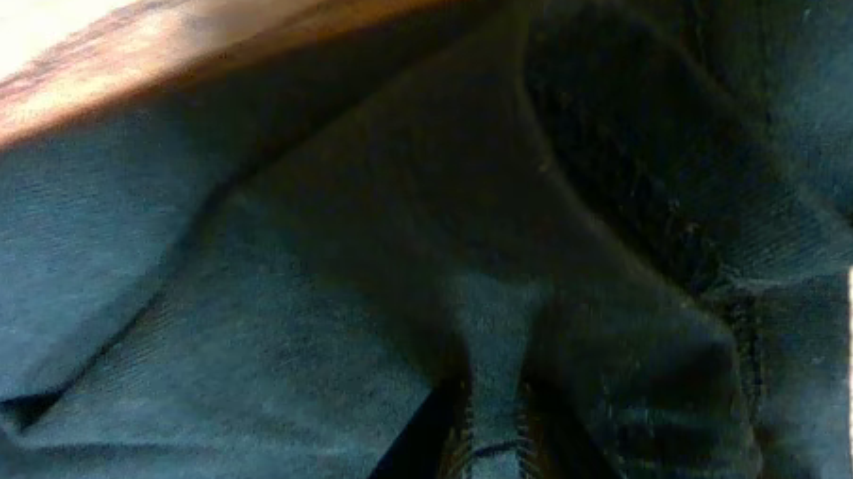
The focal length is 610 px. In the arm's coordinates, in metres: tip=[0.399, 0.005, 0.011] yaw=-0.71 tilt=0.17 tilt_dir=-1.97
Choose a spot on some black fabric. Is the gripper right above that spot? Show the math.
Black fabric: pixel (546, 183)
Where the gripper would land: (489, 372)
Gap right in the picture ≈ 0.007 m
Gap up in the picture ≈ 0.036 m
Picture right, in the arm's axes = (cos(yaw), sin(yaw)) = (cos(-0.71), sin(-0.71)) = (0.758, -0.652)
Picture up, in the arm's axes = (-sin(yaw), cos(yaw)) = (0.652, 0.758)
Move = gap right × picture right + gap up × picture up = 0.007 × (0.758, -0.652) + 0.036 × (0.652, 0.758) = (0.029, 0.023) m
Goal = tip + move = (0.399, 0.005) + (0.029, 0.023) = (0.428, 0.028) m
Distance to move = √(0.029² + 0.023²) = 0.037 m
Lined up (within 0.02 m)? 0.037 ≥ 0.02, so no
